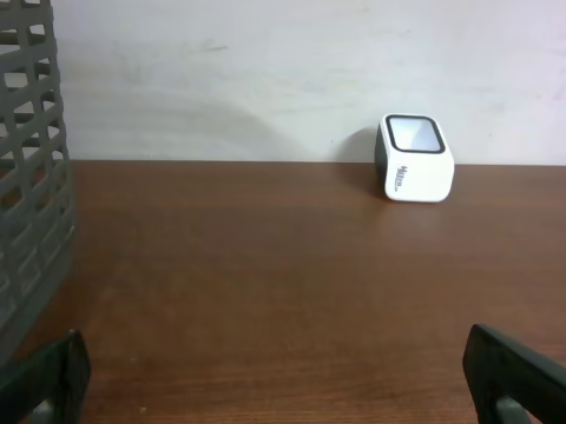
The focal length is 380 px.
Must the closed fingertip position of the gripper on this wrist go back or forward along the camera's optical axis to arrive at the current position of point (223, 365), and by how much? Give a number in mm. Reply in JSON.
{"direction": "forward", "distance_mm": 189}

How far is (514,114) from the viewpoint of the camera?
0.634 meters

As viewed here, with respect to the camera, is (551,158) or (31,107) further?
(551,158)

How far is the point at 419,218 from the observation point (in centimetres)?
49.0

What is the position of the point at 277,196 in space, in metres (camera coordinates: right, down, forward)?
(-0.007, -0.022, 0.527)

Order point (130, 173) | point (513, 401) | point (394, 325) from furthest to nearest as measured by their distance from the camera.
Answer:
point (130, 173) > point (394, 325) > point (513, 401)

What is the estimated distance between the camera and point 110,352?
0.289 meters

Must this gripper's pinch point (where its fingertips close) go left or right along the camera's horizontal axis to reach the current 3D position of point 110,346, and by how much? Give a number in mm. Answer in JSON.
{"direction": "left", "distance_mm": 133}

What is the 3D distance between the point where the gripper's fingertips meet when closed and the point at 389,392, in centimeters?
21.3

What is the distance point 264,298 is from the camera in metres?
0.349

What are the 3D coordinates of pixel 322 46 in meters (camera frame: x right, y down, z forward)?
(0.058, -0.245, 0.566)

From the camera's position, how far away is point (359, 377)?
28.1cm

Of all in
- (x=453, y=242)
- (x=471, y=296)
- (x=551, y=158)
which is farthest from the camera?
(x=551, y=158)

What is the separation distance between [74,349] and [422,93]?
0.627 m

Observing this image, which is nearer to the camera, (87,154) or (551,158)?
(87,154)

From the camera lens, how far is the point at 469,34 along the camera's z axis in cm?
57.1

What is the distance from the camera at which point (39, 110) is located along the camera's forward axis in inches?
11.26

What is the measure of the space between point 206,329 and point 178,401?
6.5cm

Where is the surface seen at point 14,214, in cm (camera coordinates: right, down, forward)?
(-18.7, 0.2, 26.3)

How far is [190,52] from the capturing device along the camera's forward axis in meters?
0.559

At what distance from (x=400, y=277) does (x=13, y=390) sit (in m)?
0.358

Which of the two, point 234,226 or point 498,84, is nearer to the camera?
point 234,226

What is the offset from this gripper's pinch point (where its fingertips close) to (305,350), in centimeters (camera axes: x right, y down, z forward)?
(2.0, 7.5, 20.5)

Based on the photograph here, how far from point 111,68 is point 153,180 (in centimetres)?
18.2

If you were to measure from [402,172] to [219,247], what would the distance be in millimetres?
262

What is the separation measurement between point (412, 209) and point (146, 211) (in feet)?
1.124

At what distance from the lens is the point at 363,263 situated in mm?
402
